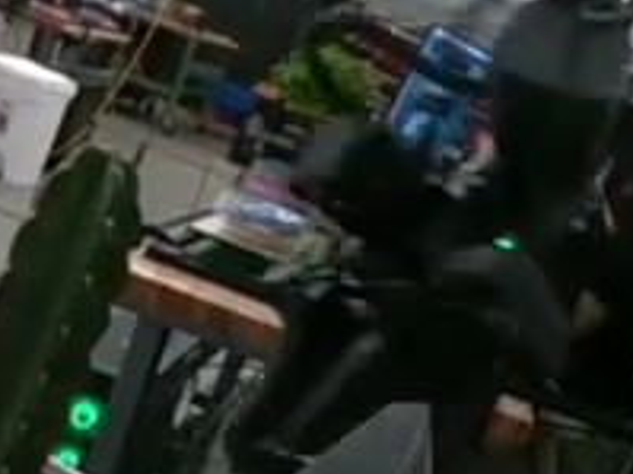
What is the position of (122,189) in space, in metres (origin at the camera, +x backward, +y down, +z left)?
(-0.641, -0.028, 0.111)

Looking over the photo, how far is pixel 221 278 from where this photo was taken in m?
2.005

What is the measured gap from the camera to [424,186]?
0.439 m

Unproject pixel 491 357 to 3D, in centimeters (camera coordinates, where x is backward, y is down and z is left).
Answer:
(-41.4, 4.9, -7.2)

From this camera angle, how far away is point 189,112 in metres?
5.808

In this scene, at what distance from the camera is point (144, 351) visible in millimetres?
1993

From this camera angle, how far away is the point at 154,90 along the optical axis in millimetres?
5834

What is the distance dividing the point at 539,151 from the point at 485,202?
0.037 m

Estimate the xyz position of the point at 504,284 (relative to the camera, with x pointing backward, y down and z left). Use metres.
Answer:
(-0.387, 0.018, -0.072)

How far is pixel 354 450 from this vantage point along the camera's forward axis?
0.299 feet

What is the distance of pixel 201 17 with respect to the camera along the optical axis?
18.903ft

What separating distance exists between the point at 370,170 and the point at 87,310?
0.899 ft

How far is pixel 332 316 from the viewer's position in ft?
1.509

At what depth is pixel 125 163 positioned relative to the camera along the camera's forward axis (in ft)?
2.113

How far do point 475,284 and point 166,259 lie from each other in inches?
64.59
